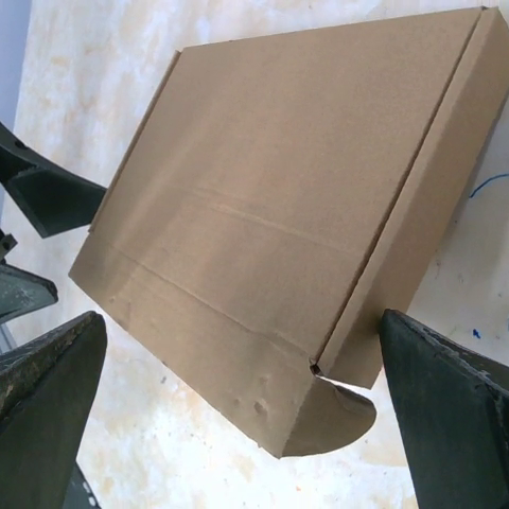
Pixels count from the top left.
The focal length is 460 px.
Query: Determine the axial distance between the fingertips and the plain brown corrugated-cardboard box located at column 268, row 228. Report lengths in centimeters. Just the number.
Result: 4.0
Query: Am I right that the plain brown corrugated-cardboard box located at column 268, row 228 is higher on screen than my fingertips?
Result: yes
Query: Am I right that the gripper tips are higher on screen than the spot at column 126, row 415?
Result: yes
